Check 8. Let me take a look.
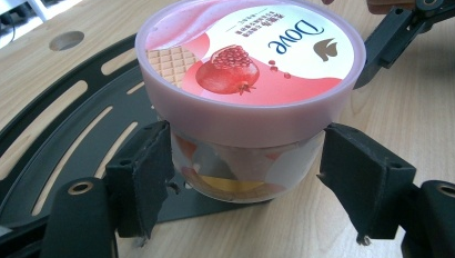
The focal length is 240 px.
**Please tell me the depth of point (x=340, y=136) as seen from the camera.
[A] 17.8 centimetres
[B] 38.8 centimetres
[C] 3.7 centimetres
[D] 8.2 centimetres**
D

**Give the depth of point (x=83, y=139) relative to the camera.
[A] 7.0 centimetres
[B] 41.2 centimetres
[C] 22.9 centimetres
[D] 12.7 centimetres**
C

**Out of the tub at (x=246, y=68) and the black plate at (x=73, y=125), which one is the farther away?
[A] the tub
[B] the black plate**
B

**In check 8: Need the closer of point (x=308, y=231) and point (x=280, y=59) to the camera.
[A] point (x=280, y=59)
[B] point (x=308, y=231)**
A

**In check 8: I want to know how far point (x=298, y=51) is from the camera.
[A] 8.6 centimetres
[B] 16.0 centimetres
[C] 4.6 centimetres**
A

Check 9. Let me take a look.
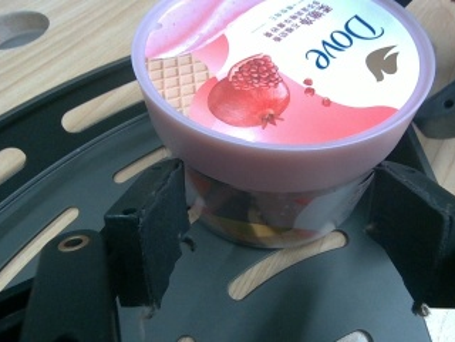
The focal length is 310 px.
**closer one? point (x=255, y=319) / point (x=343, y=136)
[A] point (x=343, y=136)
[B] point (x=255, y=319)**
A

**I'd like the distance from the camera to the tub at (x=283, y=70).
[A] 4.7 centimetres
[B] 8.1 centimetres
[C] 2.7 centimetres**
B

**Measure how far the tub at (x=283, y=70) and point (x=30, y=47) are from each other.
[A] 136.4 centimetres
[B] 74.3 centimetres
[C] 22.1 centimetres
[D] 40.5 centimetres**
C

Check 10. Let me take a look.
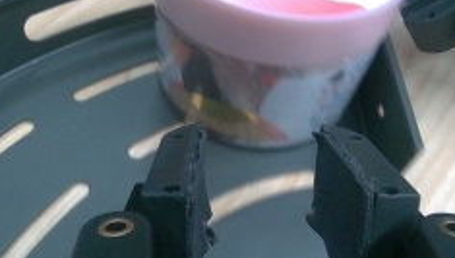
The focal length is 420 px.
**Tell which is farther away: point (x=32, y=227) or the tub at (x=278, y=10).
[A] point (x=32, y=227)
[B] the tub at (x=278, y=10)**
A

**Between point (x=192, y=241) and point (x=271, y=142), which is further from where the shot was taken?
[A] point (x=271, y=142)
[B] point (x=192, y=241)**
A

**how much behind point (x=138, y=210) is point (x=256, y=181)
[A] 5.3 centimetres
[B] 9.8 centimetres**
B

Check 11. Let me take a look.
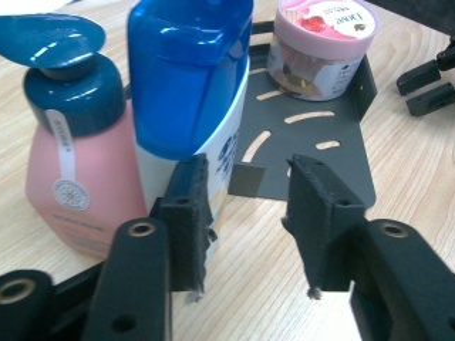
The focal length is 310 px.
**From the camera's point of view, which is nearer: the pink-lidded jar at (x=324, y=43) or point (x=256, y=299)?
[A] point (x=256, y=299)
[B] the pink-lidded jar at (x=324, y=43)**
A

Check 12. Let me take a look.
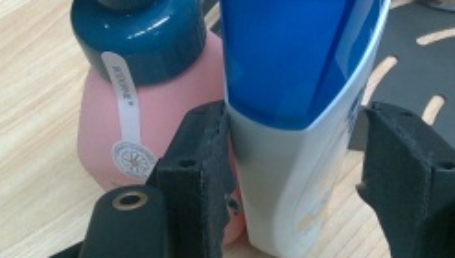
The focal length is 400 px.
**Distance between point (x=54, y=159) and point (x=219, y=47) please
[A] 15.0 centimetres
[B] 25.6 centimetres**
A

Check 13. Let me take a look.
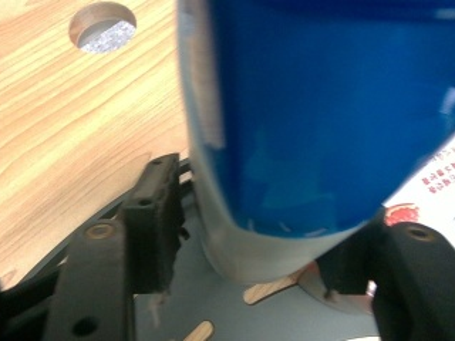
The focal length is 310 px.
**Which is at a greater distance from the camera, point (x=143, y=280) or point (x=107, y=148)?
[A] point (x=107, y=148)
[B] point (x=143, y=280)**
A

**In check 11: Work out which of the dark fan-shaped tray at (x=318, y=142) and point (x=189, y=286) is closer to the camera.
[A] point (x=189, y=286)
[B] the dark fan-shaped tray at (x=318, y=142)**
A

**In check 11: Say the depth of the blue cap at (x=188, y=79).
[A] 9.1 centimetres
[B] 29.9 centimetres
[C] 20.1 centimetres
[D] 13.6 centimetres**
A

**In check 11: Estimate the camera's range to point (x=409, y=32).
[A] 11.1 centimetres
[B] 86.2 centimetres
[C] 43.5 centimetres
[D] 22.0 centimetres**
C

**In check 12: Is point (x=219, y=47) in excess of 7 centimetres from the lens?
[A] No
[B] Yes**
B

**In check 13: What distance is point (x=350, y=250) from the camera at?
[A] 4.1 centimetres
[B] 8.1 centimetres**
B

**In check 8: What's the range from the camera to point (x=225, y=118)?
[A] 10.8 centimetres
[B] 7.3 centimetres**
B

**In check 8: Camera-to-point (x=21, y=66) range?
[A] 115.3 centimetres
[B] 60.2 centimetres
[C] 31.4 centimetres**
C

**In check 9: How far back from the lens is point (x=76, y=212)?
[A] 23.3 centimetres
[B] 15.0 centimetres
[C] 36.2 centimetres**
B

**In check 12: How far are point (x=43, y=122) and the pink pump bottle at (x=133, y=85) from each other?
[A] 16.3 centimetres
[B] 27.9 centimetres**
A

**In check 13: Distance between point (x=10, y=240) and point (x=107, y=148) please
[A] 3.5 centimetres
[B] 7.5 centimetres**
B

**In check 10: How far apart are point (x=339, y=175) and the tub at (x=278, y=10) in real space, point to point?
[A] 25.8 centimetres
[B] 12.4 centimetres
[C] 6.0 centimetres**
C

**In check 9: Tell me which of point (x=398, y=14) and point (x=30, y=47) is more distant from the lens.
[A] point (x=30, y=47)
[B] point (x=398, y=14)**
A

